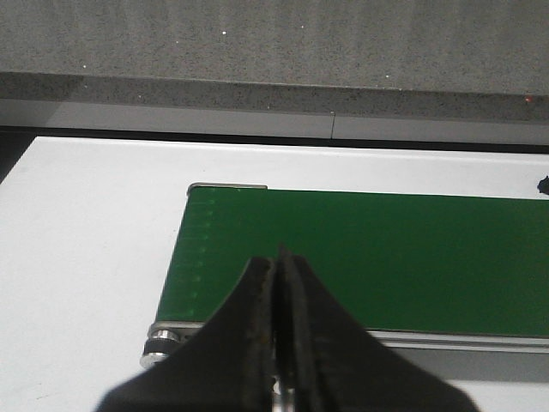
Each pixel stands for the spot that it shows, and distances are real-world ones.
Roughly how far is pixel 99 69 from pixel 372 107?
0.354 m

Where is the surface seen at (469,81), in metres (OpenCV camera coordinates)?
(0.250, -0.136, 0.545)

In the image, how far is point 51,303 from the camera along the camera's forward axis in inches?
15.47

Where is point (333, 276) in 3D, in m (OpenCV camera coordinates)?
(0.047, 0.073, 0.344)

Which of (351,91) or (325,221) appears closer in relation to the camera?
(325,221)

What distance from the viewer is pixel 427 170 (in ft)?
1.836

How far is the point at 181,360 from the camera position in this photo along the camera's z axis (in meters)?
0.067

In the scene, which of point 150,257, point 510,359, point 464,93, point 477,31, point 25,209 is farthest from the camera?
point 477,31

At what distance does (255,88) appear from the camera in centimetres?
53.3

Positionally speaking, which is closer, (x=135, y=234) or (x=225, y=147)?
(x=135, y=234)

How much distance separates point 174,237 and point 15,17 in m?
0.477

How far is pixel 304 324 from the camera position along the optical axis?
82 mm

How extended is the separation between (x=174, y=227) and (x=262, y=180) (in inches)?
5.01

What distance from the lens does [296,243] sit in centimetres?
37.1

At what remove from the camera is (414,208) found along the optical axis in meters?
0.407

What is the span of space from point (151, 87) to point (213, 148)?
11.2 centimetres

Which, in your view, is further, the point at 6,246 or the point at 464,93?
the point at 464,93

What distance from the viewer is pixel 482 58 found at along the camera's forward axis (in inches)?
23.51

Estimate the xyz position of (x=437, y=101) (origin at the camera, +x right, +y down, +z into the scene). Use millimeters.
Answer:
(207, -109, 539)

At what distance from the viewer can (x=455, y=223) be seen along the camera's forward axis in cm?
39.2

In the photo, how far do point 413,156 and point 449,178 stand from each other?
57 mm

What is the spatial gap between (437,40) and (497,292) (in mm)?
436

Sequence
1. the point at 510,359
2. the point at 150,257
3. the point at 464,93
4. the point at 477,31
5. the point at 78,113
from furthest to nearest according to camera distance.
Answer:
the point at 477,31 → the point at 78,113 → the point at 464,93 → the point at 150,257 → the point at 510,359
